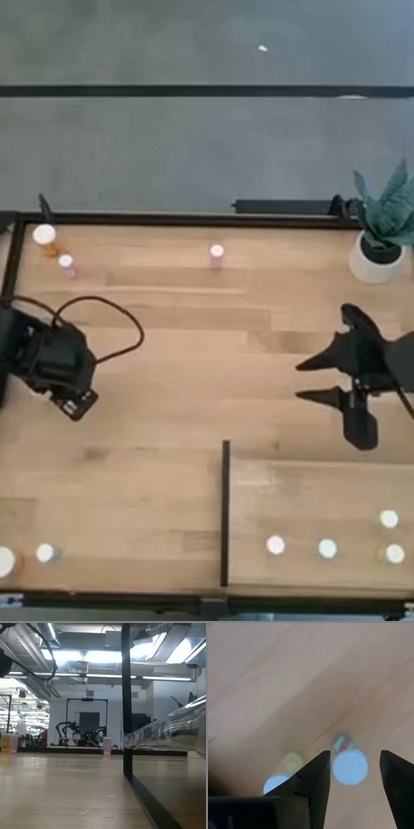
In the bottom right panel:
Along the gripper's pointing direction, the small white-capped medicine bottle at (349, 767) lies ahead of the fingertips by 23 mm.
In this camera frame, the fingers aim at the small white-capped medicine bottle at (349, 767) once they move down.
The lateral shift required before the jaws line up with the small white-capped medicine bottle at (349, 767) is 1 mm left.
